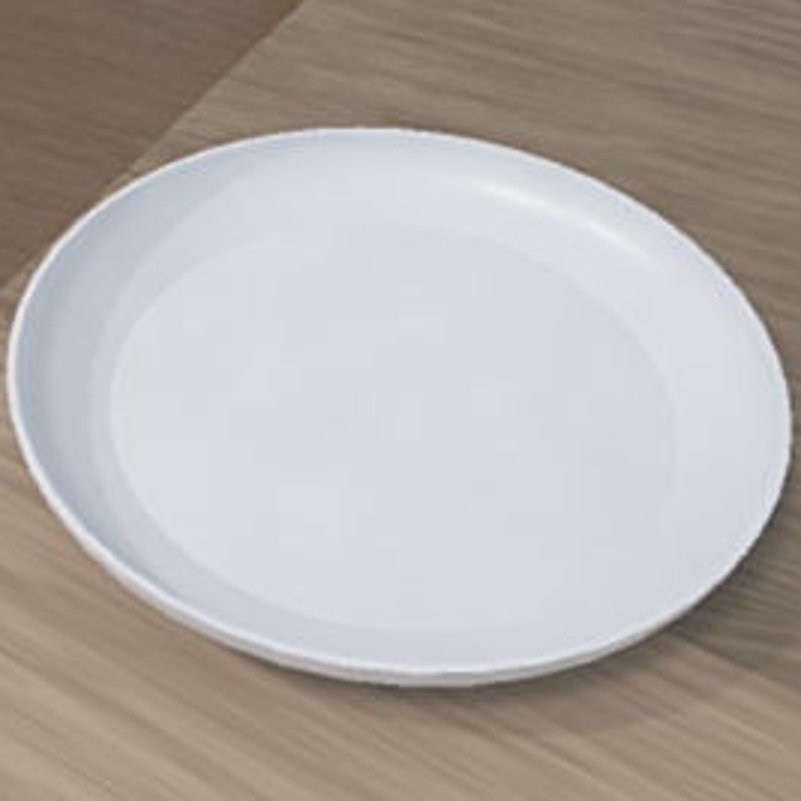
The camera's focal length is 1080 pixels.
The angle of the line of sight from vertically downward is 45 deg.
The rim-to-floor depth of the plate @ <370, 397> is 25 mm.
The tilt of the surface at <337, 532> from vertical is 90 deg.
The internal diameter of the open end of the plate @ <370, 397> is 236 mm.
